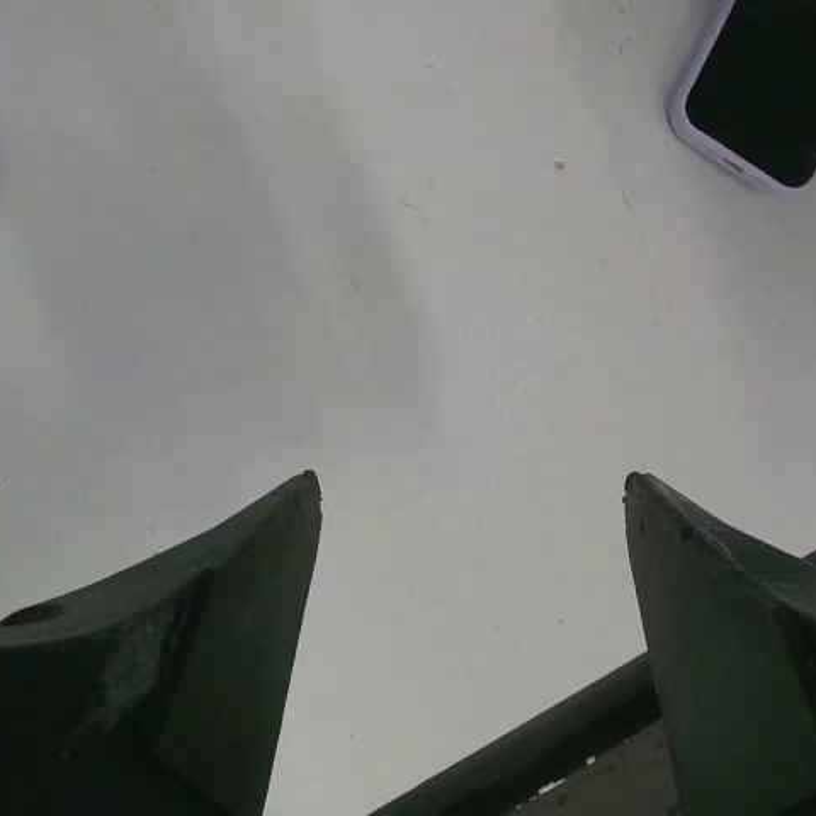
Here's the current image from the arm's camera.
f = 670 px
range to the phone at (787, 75) from gripper tips ... 26.8 cm
